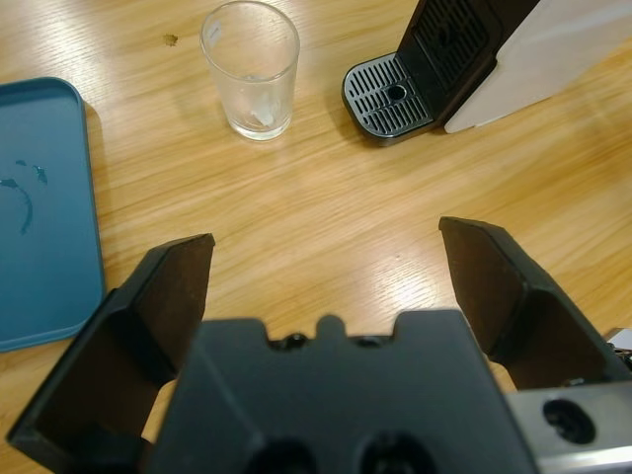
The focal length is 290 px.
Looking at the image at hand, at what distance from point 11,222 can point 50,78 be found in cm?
13.6

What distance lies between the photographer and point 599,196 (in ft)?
1.119

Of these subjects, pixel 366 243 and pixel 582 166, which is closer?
pixel 366 243

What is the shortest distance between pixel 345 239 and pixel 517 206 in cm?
19.9

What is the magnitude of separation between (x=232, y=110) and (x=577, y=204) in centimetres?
38.5

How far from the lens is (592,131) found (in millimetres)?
356

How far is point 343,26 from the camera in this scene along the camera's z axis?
0.328 metres

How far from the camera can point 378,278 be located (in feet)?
0.939

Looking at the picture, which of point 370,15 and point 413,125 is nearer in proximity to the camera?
point 413,125

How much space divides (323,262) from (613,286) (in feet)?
1.087

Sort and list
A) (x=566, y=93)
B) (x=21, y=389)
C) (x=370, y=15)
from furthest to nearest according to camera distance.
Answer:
(x=566, y=93) > (x=370, y=15) > (x=21, y=389)

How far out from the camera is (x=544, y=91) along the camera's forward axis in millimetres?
319

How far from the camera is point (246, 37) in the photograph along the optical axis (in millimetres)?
251

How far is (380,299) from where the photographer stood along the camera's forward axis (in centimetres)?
28.3

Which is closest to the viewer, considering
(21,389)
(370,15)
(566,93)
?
(21,389)

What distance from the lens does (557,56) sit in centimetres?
24.2

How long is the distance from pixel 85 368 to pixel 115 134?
0.289 metres

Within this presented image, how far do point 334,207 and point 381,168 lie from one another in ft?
0.223

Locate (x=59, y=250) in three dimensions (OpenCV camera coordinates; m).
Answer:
(-0.226, -0.005, 0.249)

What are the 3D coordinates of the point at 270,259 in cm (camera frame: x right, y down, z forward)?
(-4.9, 0.3, 27.4)

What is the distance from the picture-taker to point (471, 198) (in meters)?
0.315

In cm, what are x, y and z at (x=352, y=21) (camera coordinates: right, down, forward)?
(3.3, -26.6, 33.0)

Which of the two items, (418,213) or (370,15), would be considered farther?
(370,15)
